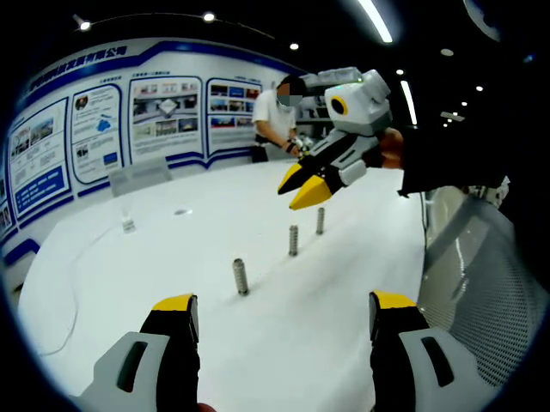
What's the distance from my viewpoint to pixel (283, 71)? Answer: 260.5 centimetres
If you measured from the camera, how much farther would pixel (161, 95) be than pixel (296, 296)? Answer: 122.6 centimetres
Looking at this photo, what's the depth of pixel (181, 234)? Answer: 38.0 centimetres
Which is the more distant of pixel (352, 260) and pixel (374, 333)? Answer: Pixel (352, 260)
